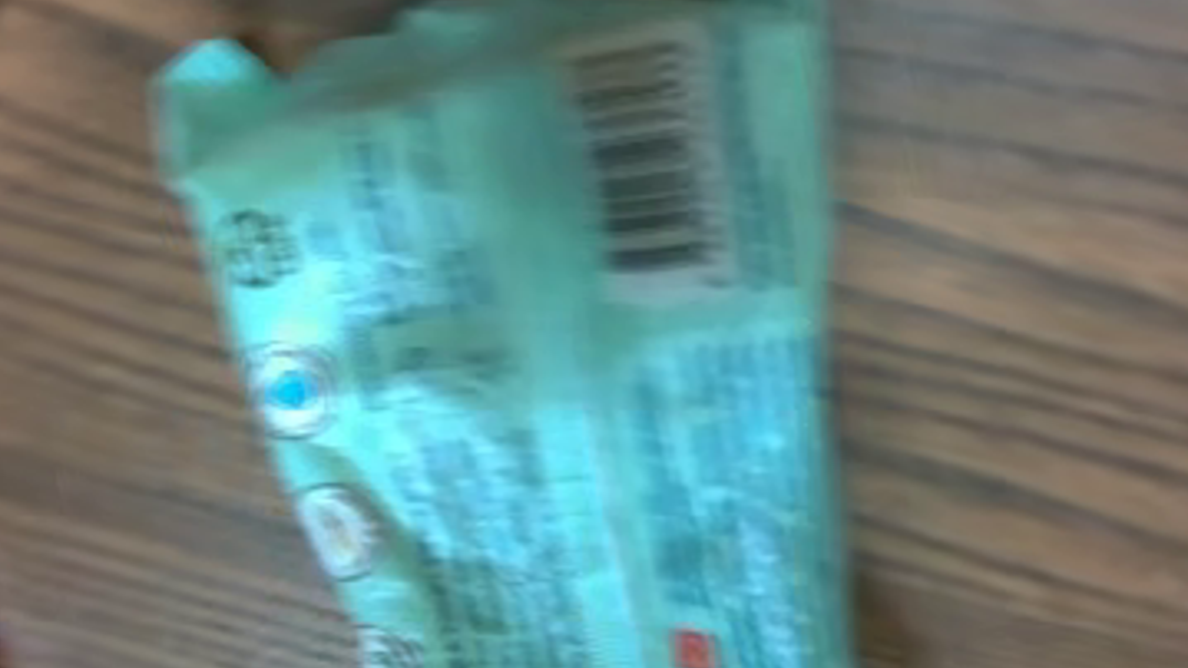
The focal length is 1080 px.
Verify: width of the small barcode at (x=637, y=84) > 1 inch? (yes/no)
No.
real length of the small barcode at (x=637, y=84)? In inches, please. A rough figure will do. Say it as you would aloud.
One inch.
